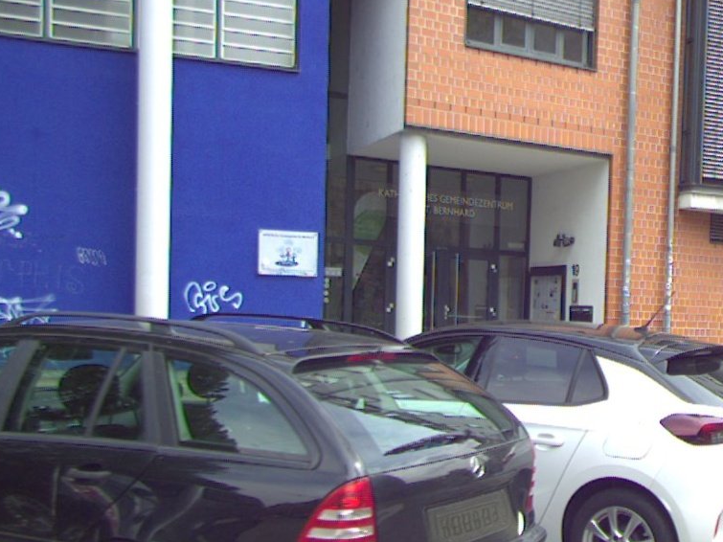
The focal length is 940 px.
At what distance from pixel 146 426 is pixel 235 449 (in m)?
0.44

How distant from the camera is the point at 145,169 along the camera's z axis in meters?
13.3

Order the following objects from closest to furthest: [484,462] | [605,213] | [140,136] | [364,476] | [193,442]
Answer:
[364,476] → [193,442] → [484,462] → [140,136] → [605,213]

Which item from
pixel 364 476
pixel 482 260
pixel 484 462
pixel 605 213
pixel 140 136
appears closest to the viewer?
pixel 364 476

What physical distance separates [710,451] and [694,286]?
12015mm

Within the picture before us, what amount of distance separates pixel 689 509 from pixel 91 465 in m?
2.79

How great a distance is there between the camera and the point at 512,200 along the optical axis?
18646 mm

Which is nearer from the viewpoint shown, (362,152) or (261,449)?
(261,449)

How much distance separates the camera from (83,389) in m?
4.11

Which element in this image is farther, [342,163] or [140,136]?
[342,163]

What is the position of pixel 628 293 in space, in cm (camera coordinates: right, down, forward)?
(450, 33, 1551)

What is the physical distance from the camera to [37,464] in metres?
3.94

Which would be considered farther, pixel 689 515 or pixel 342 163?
pixel 342 163

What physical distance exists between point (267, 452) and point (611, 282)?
1269cm

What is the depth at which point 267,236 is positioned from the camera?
14.0 metres

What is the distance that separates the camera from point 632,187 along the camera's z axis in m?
15.5

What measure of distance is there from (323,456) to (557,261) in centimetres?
1457

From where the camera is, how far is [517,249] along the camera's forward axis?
18.9 metres

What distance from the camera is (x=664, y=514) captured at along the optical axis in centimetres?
459

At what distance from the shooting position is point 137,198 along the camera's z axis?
13.2 m

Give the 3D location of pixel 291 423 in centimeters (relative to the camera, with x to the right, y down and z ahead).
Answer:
(-24, 54, 356)

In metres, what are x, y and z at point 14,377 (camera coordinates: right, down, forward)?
(-1.52, 0.48, 4.68)

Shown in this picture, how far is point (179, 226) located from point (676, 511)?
33.6 ft
